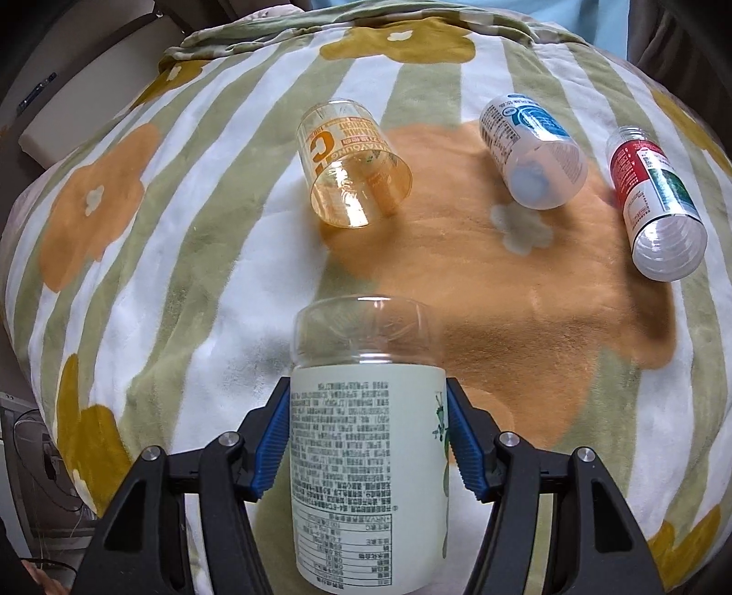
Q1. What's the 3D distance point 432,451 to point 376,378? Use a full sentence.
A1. Taking depth into account, point 432,451 and point 376,378 are 0.030 metres apart.

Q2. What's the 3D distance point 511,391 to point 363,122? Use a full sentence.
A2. Taking depth into account, point 511,391 and point 363,122 are 0.170 metres apart.

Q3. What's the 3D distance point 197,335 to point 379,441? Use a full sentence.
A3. Taking depth into account, point 197,335 and point 379,441 are 0.144 metres apart.

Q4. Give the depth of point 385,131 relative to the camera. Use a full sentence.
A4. The z-distance from the camera to point 385,131 is 0.204 metres.

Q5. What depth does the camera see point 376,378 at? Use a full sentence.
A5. The camera is separated from point 376,378 by 0.081 metres.

